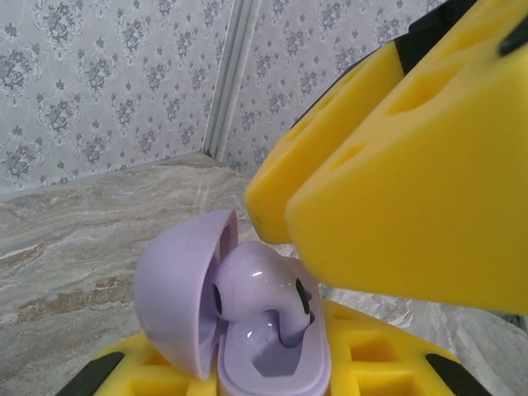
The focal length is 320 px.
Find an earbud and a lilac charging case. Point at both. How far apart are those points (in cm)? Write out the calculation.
Earbud: at (256, 282), depth: about 6.1 cm
Lilac charging case: at (180, 261), depth: about 5.6 cm
Gap across the image: about 1.4 cm
Depth gap = 6.1 - 5.6 = 0.5 cm
Total distance = sqrt(gap across the image^2 + depth gap^2) = sqrt(1.4^2 + 0.5^2) = 1.5 cm
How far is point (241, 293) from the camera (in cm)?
6.0
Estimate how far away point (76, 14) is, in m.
0.442
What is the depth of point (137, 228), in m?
0.463
